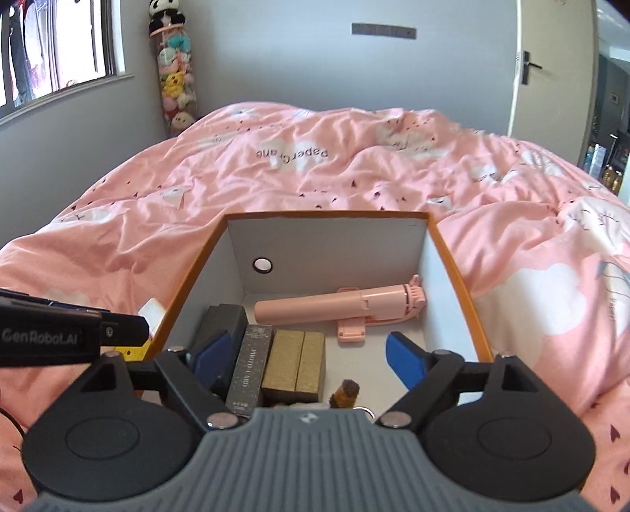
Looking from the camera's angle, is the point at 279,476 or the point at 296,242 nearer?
the point at 279,476

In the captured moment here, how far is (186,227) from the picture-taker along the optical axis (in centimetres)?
39.8

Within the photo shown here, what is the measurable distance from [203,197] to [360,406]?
43.9 centimetres

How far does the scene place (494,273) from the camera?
29.8cm

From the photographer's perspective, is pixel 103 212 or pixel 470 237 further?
pixel 103 212

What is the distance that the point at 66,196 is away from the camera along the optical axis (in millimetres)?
1206

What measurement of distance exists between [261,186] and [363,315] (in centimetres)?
34.0

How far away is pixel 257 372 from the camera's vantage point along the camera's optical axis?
0.223 meters

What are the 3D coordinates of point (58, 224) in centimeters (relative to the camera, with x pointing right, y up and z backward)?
(-42.3, 6.8, -35.9)

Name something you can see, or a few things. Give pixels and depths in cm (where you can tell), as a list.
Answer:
- pink selfie stick (338,306): 30.3 cm
- door (551,78)
- gold box (295,362): 22.8 cm
- dark card box (251,362): 23.0 cm
- orange box (454,273): 21.7 cm
- black block (223,321): 24.2 cm

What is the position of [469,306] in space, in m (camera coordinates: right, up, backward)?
(0.114, -0.029, -0.187)

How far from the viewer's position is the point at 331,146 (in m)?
0.671

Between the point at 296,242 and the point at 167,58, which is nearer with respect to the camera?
the point at 296,242

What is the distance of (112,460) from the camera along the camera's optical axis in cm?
3.6

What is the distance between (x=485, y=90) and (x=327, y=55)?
3.701 feet

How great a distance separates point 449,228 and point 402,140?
506 mm

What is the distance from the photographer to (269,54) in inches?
66.13

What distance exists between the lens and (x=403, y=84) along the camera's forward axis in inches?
65.64
